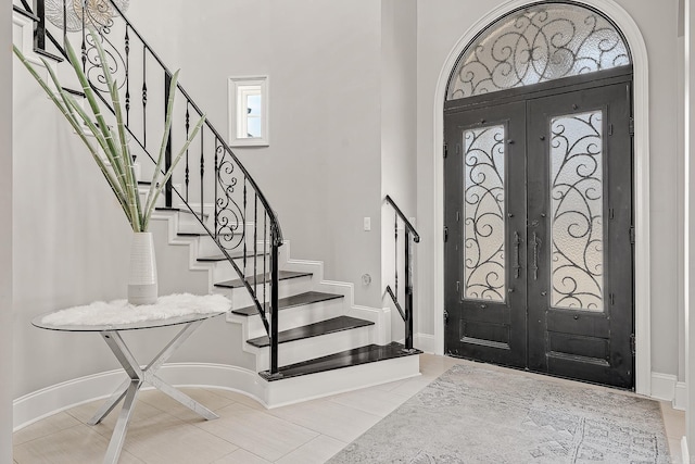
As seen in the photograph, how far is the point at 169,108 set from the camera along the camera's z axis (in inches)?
102

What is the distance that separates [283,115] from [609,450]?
12.1 feet

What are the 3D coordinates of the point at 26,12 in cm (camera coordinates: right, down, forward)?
(-189, -129, 253)

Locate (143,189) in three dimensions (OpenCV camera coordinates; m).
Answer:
(-1.52, -0.32, 3.21)

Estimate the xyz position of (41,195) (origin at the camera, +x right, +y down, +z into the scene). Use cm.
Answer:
(-194, -23, 273)

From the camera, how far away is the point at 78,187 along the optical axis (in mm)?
2938

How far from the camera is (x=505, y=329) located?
383 centimetres

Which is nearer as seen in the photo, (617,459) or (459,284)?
(617,459)

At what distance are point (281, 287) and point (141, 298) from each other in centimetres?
150

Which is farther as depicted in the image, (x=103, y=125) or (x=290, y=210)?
(x=290, y=210)

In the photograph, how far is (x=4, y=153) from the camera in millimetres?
797

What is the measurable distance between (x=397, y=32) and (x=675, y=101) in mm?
2298

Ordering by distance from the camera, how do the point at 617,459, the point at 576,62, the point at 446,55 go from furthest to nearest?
1. the point at 446,55
2. the point at 576,62
3. the point at 617,459

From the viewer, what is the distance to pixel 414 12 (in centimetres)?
425

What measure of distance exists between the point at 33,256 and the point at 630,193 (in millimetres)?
4133

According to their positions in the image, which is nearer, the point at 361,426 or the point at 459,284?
the point at 361,426

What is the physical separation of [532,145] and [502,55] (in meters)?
0.89

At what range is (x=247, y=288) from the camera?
305 cm

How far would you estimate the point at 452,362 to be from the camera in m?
3.93

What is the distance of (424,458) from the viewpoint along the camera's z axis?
2244mm

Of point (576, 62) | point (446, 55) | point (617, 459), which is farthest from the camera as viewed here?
point (446, 55)

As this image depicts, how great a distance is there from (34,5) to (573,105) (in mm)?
3867

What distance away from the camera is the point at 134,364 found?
2408 millimetres
